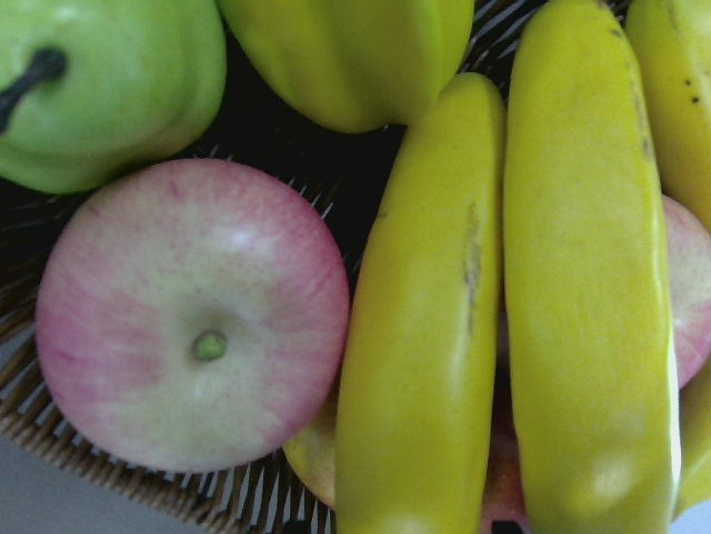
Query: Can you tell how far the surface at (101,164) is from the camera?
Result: Around 11.3 cm.
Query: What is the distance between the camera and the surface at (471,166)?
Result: Around 14.3 cm.
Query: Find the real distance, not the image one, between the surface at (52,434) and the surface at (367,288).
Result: Around 10.0 cm.
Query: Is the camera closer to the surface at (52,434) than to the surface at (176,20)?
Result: No.
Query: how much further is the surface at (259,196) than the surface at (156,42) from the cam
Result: Around 2.7 cm.
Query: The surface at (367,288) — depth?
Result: Around 13.9 cm.
